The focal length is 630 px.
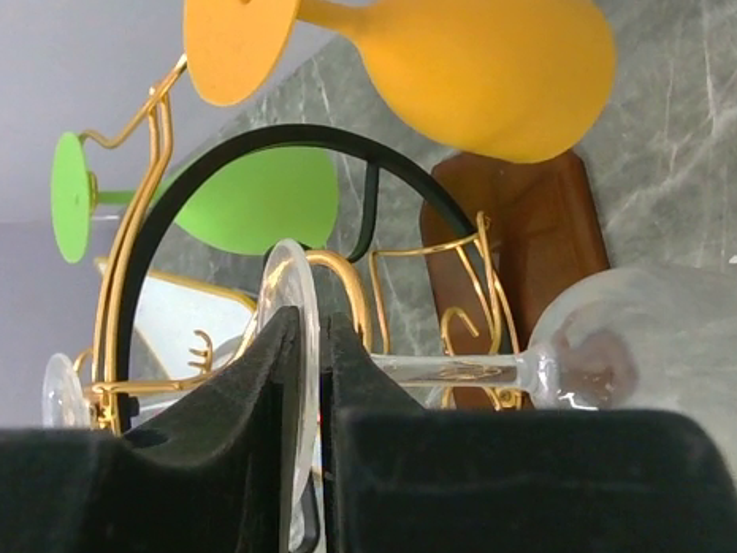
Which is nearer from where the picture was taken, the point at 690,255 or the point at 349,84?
the point at 690,255

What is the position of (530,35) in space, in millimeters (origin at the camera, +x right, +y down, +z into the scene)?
(64, -96, 245)

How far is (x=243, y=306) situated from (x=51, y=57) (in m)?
0.272

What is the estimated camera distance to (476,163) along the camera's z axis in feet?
1.455

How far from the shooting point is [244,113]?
0.679 meters

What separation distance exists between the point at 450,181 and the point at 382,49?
9.51 inches

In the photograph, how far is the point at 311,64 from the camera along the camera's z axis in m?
0.588

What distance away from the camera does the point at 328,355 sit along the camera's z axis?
0.110 m

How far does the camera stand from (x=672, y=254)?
1.179 ft

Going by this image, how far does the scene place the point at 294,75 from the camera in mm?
609

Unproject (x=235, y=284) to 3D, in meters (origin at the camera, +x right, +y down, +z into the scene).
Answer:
(-0.153, 0.009, 0.708)

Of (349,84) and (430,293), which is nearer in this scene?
(430,293)

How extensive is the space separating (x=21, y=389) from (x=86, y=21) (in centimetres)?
61.0

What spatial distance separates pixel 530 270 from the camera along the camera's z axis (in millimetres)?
412

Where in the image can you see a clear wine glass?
[707, 346]

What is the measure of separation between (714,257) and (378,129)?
0.280 meters

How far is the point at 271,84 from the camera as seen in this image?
63.0 centimetres

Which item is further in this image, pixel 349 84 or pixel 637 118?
pixel 349 84
